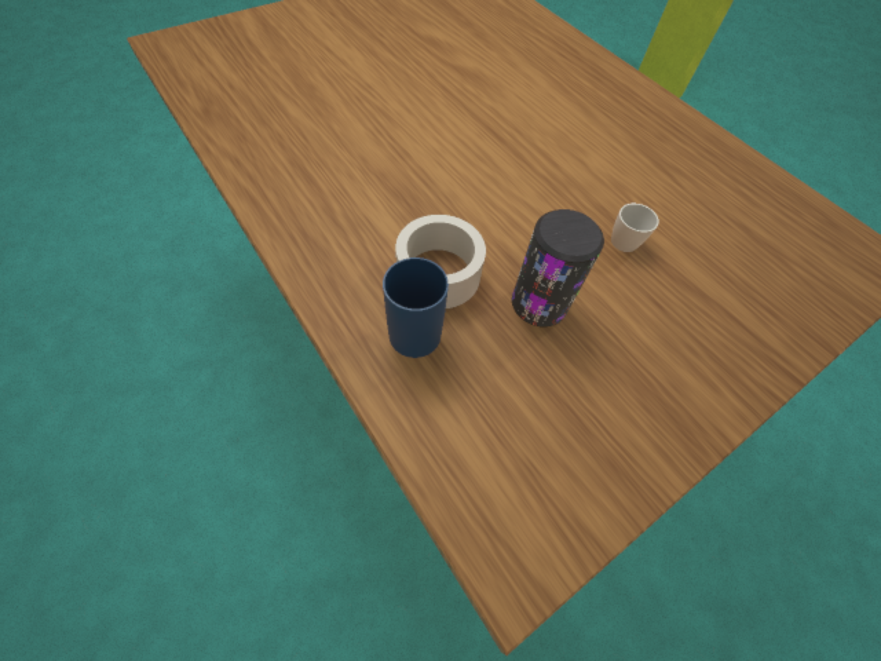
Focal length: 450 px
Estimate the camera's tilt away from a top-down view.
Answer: 31°
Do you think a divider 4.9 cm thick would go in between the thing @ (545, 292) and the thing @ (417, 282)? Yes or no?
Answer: Yes
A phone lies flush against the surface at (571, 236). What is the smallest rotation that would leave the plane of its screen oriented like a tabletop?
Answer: 0°
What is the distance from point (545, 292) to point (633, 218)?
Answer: 21.3 cm
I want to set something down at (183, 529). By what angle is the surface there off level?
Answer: 0°
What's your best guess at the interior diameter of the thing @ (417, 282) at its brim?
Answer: 5.7 cm
